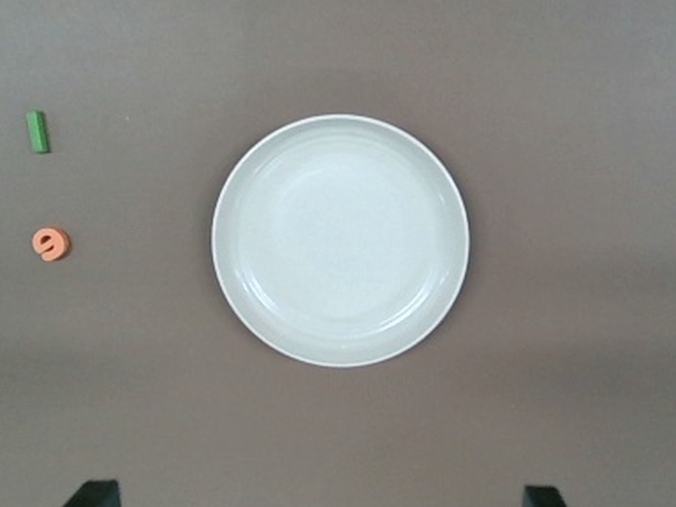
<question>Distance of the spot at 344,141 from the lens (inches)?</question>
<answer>20.6 in</answer>
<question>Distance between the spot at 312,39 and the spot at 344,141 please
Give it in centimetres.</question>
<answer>8.1 cm</answer>
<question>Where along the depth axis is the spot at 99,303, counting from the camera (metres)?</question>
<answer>0.571 m</answer>
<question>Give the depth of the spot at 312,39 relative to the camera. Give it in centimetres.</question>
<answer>51.9 cm</answer>
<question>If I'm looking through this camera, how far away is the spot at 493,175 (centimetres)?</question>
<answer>53.2 cm</answer>
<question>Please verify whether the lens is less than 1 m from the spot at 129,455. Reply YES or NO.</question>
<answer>YES</answer>
